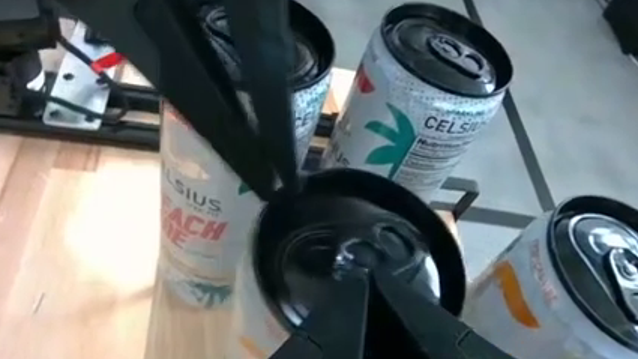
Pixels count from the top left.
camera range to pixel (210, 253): 21.1 centimeters
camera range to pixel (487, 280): 16.1 centimeters
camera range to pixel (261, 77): 10.1 centimeters
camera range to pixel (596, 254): 13.8 centimeters
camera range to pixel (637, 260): 14.0 centimeters
